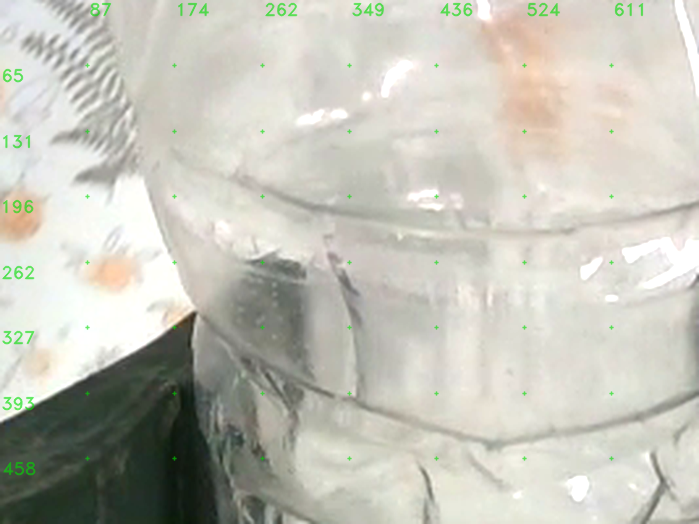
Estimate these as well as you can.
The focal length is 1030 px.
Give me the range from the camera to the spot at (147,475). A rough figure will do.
It's roughly 10 cm from the lens.

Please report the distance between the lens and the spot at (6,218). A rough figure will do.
It's roughly 42 cm from the lens.

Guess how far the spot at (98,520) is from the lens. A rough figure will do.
9 cm, roughly.

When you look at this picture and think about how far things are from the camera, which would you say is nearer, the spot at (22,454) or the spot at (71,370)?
The spot at (22,454) is closer.

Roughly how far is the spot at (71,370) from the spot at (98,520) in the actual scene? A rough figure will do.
About 33 cm.

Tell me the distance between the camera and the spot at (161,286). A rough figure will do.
About 41 cm.

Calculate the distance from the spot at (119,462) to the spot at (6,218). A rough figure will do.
My estimate is 35 cm.

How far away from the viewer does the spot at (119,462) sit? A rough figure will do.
Around 9 cm.

